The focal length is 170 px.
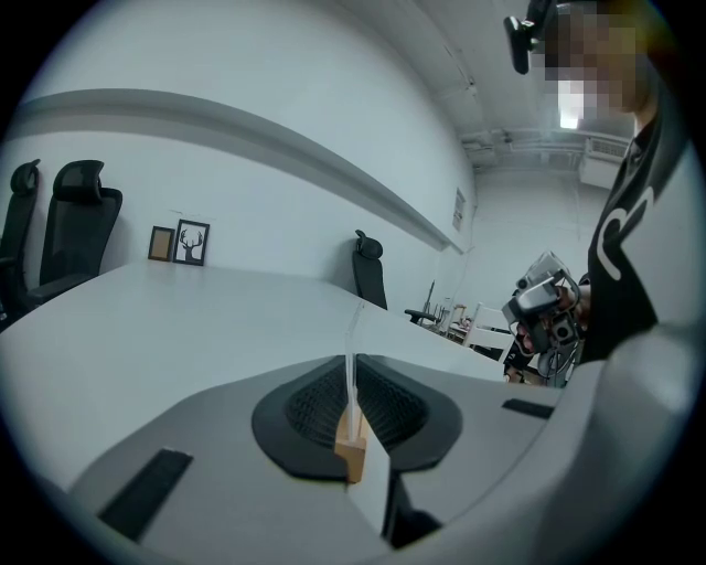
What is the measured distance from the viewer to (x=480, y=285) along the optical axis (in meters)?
2.13

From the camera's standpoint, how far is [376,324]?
1.606 feet

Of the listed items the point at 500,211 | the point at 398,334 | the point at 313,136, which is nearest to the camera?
the point at 398,334

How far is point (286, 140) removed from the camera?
2.197 feet

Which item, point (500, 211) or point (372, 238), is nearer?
point (372, 238)

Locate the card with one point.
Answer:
(353, 342)

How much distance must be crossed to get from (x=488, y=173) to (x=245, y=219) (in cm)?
350.5

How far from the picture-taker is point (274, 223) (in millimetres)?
806

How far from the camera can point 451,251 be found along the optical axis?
214.6 cm

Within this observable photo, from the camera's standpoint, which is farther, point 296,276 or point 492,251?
point 492,251

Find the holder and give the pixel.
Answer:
(350, 451)

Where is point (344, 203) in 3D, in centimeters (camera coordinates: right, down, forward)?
(-4.8, -50.0, 103.2)

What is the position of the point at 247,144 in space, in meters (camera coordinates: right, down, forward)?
(-0.515, -0.671, 0.602)

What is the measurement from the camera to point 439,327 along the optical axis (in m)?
2.27

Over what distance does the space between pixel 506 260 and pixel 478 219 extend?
826mm

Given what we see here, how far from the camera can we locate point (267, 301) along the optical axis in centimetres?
45.7

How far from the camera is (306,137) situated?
2.102 ft

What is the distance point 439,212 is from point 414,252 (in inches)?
19.93

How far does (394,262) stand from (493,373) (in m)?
1.25
